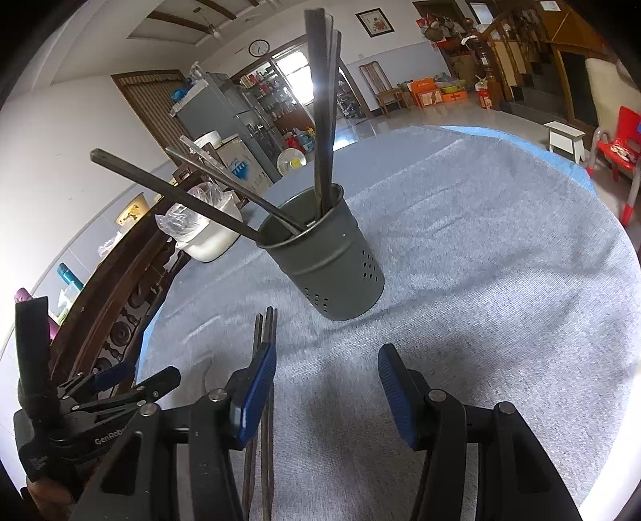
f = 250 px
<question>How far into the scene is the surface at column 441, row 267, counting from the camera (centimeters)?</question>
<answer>20.3 cm</answer>
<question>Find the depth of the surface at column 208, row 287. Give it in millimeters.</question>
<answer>430 mm</answer>
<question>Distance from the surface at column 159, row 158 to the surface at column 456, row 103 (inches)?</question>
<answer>150.8 in</answer>
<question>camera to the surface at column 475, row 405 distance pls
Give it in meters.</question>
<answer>0.118 m</answer>
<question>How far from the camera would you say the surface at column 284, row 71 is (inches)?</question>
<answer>123.6 in</answer>
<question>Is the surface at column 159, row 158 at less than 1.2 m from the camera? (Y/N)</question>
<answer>N</answer>
